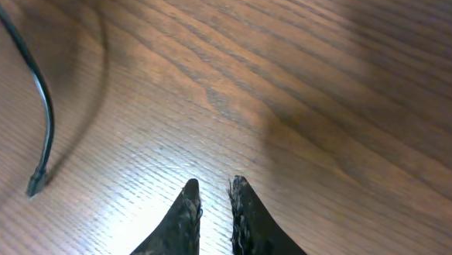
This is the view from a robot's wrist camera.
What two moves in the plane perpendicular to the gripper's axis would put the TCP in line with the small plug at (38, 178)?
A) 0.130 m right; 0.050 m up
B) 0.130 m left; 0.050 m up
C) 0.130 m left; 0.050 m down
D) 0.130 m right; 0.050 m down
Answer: C) 0.130 m left; 0.050 m down
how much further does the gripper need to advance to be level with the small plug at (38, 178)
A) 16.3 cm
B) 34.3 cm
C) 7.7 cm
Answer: C) 7.7 cm
